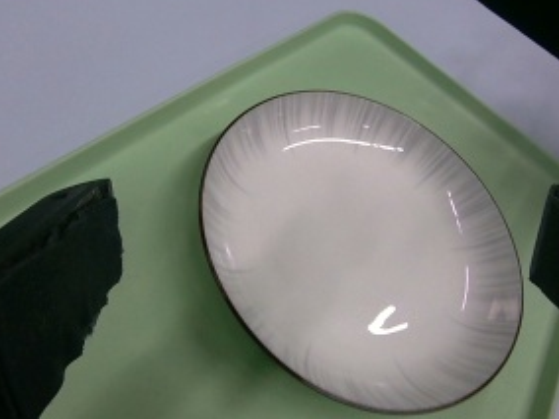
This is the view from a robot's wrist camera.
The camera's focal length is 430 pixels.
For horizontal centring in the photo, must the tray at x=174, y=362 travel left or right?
right
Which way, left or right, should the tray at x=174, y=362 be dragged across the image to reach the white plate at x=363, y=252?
right
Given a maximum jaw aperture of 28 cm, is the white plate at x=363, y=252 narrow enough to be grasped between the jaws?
yep
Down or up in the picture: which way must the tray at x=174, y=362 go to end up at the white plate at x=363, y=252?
up
